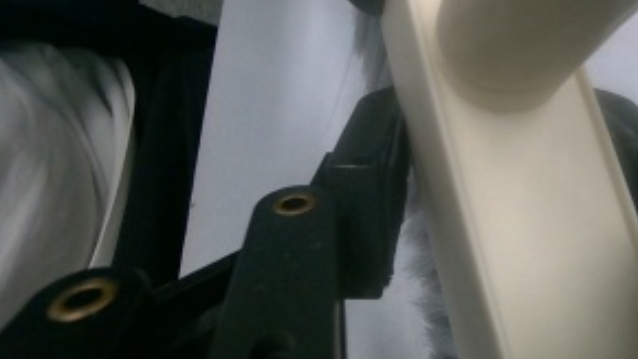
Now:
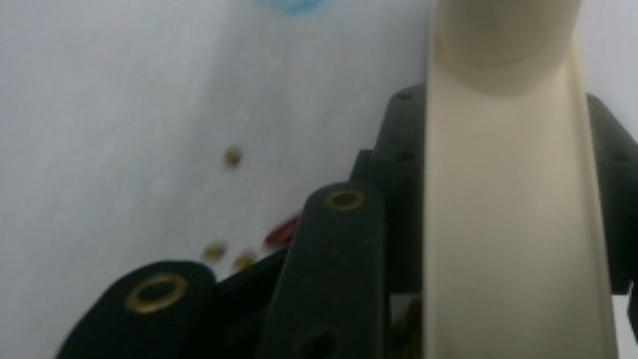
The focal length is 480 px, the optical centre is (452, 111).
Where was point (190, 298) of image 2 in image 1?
on the gripper
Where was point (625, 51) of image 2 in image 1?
out of view
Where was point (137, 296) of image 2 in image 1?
on the gripper
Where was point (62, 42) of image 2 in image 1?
[337, 101]
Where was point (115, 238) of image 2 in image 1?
hidden
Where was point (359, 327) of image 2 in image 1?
on the gripper
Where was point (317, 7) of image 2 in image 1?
hidden
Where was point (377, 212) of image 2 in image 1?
on the gripper
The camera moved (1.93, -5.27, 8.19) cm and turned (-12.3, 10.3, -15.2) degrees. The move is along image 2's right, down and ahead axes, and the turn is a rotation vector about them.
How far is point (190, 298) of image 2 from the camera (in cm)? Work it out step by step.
Match in image 1: it moves with the camera, so can't triangulate
Depth by eye ≈ 5.7 cm
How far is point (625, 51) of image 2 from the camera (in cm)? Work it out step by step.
Match in image 1: out of view, so can't triangulate
Depth by eye ≈ 22.1 cm
